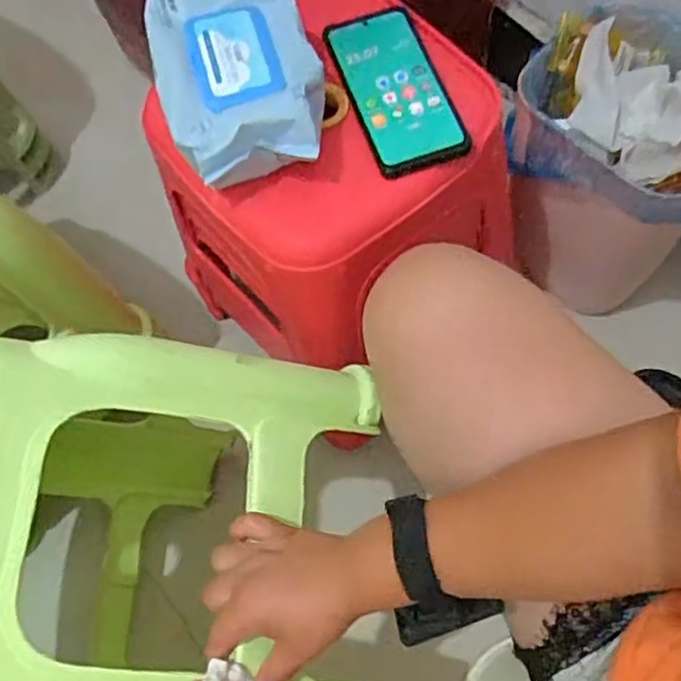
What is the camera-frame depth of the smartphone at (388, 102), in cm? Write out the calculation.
Opposite edges: (363, 15), (430, 166)
Actual size across the view ~ 13.7 cm
Size in pixels = sqrt((430 - 363)**2 + (166 - 15)**2) = 165 px
Focal length ~ 690 px
Depth = focal length * actual size / size in pixels = 690 * 13.7 / 165 = 57.3 cm
